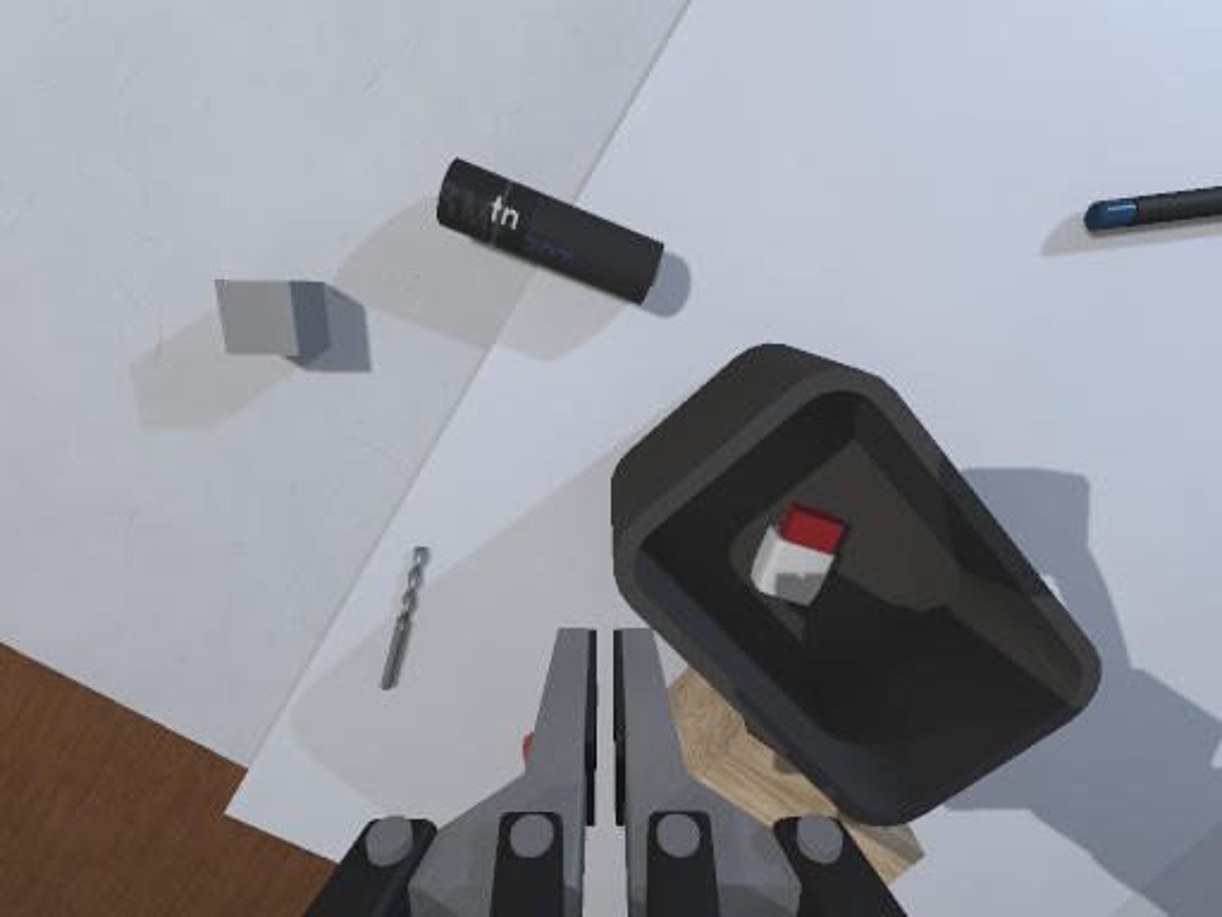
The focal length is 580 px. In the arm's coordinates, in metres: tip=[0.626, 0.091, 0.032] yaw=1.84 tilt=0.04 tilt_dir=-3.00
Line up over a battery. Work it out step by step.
Battery: pixel (547, 232)
Spot straight below the gripper: (603, 463)
Error right in the image ≈ -0.017 m
Error up in the image ≈ 0.080 m
Image right, in the arm's axes = (cos(yaw), sin(yaw)) = (cos(1.84), sin(1.84)) = (-0.266, 0.964)
Image up, in the arm's axes = (-sin(yaw), cos(yaw)) = (-0.964, -0.266)
Move = error right * image right + error up * image up = -0.017 * (-0.266, 0.964) + 0.080 * (-0.964, -0.266) = (-0.073, -0.038) m
Target = tip + move = (0.626, 0.091) + (-0.073, -0.038) = (0.553, 0.053) m
Distance to move = sqrt((-0.073)^2 + (-0.038)^2) = 0.082 m
Already lined up (within 0.02 m)? 0.082 >= 0.02, so no
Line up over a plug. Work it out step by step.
Plug: pixel (795, 555)
Spot straight below the gripper: (603, 463)
Error right in the image ≈ 0.071 m
Error up in the image ≈ -0.030 m
Image right, in the arm's axes = (cos(yaw), sin(yaw)) = (cos(1.84), sin(1.84)) = (-0.266, 0.964)
Image up, in the arm's axes = (-sin(yaw), cos(yaw)) = (-0.964, -0.266)
Move = error right * image right + error up * image up = 0.071 * (-0.266, 0.964) + (-0.030) * (-0.964, -0.266) = (0.010, 0.076) m
Target = tip + move = (0.626, 0.091) + (0.010, 0.076) = (0.636, 0.167) m
Distance to move = sqrt(0.010^2 + 0.076^2) = 0.077 m
Already lined up (within 0.02 m)? 0.077 >= 0.02, so no
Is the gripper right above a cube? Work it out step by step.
Cube: pixel (273, 316)
Spot straight below the gripper: (603, 463)
Error right in the image ≈ -0.105 m
Error up in the image ≈ 0.055 m
Image right, in the arm's axes = (cos(yaw), sin(yaw)) = (cos(1.84), sin(1.84)) = (-0.266, 0.964)
Image up, in the arm's axes = (-sin(yaw), cos(yaw)) = (-0.964, -0.266)
Move = error right * image right + error up * image up = -0.105 * (-0.266, 0.964) + 0.055 * (-0.964, -0.266) = (-0.025, -0.116) m
Target = tip + move = (0.626, 0.091) + (-0.025, -0.116) = (0.601, -0.025) m
Distance to move = sqrt((-0.025)^2 + (-0.116)^2) = 0.119 m
Lined up (within 0.02 m)? 0.119 >= 0.02, so no
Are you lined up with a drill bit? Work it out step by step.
Drill bit: pixel (402, 622)
Spot straight below the gripper: (603, 463)
Error right in the image ≈ -0.082 m
Error up in the image ≈ -0.068 m
Image right, in the arm's axes = (cos(yaw), sin(yaw)) = (cos(1.84), sin(1.84)) = (-0.266, 0.964)
Image up, in the arm's axes = (-sin(yaw), cos(yaw)) = (-0.964, -0.266)
Move = error right * image right + error up * image up = -0.082 * (-0.266, 0.964) + (-0.068) * (-0.964, -0.266) = (0.087, -0.061) m
Target = tip + move = (0.626, 0.091) + (0.087, -0.061) = (0.713, 0.030) m
Distance to move = sqrt(0.087^2 + (-0.061)^2) = 0.106 m
Lined up (within 0.02 m)? 0.106 >= 0.02, so no
